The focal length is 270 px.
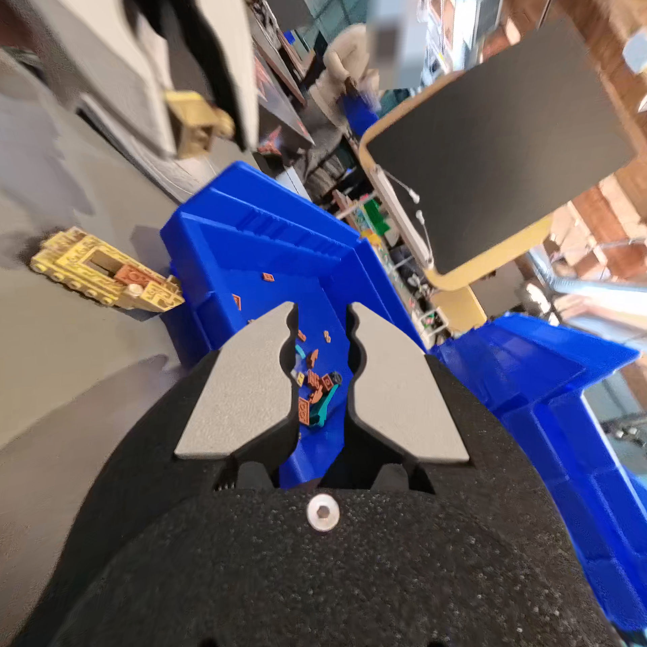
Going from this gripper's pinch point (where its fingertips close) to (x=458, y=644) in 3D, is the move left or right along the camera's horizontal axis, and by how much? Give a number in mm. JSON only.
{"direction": "right", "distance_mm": 19}

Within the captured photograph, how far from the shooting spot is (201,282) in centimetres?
18.1

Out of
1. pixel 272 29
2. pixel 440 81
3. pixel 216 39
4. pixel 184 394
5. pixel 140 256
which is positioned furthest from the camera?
pixel 272 29

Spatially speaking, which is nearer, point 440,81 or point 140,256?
point 140,256

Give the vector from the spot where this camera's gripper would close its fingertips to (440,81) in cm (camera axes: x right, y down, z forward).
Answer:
(20.6, -41.5, 33.1)

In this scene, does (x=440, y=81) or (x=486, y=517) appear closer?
(x=486, y=517)

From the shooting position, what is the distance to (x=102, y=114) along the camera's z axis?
0.722 feet

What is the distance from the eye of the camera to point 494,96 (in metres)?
0.476

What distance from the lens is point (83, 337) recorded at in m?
0.151

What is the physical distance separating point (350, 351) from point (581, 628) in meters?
0.079

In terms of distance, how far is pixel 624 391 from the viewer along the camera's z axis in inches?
187.51

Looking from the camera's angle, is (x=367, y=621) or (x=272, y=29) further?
(x=272, y=29)

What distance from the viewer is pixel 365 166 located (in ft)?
1.677

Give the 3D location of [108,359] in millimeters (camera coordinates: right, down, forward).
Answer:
(-124, 20, 156)

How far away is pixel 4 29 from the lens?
0.305 ft

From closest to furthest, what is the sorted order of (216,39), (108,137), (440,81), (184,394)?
1. (184,394)
2. (216,39)
3. (108,137)
4. (440,81)

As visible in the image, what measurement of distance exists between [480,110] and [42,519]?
704mm

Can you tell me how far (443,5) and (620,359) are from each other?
678.3cm

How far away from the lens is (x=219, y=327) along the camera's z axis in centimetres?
17.8

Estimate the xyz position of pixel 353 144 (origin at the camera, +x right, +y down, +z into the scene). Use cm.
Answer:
(40.7, -238.3, 361.9)

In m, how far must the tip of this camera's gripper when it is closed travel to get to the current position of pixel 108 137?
0.247

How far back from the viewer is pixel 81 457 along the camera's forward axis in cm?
12.8

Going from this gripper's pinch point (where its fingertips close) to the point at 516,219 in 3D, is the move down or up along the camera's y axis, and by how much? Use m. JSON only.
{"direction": "up", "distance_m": 0.179}

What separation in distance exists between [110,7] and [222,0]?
4.7 cm

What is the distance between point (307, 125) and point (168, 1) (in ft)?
8.752

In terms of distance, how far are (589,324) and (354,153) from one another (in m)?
4.732

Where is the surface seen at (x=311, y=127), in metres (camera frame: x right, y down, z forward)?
(-0.105, -1.662, 2.306)
